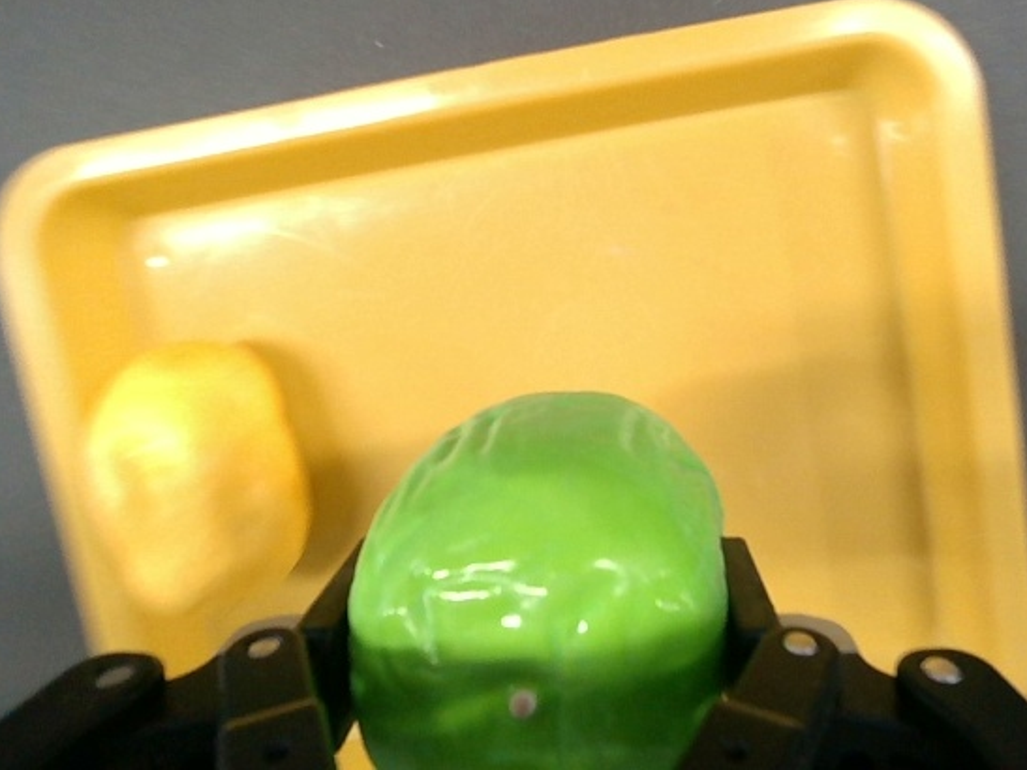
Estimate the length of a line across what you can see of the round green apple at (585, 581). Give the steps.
Actual size: about 6.2 cm
Edges: (355, 581), (723, 581)
Size in pixels = 723 - 355 = 368 px
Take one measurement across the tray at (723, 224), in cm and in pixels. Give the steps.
Actual size: about 33.7 cm
Edges: (40, 445), (1009, 340)
Size in pixels = sqrt((1009 - 40)^2 + (445 - 340)^2) = 975 px
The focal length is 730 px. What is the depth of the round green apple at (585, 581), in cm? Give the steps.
Distance = focal length * actual size / size in pixels = 730 * 6.2 / 368 = 12.3 cm
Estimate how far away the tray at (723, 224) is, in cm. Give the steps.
Distance = focal length * actual size / size in pixels = 730 * 33.7 / 975 = 25.2 cm
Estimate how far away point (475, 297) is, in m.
0.276
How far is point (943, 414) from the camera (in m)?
0.260
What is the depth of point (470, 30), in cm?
26.7
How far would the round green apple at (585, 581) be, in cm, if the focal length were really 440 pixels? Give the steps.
Distance = focal length * actual size / size in pixels = 440 * 6.2 / 368 = 7.4 cm
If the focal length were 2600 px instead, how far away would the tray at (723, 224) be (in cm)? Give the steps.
Distance = focal length * actual size / size in pixels = 2600 * 33.7 / 975 = 89.9 cm
